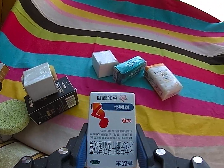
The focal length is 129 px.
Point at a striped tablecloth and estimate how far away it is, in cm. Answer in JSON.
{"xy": [155, 32], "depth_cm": 42.6}
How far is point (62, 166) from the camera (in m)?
0.064
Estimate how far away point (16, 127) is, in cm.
14.9
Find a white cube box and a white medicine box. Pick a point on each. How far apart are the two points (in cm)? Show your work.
White cube box: at (40, 81), depth: about 15.6 cm
White medicine box: at (111, 128), depth: about 9.6 cm
Offset across the image: about 10.5 cm
Depth offset = 15.6 - 9.6 = 6.0 cm
Distance = sqrt(offset across the image^2 + depth offset^2) = sqrt(10.5^2 + 6.0^2) = 12.1 cm
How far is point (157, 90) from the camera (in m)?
0.239
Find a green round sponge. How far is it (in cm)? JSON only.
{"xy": [9, 118], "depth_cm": 15.7}
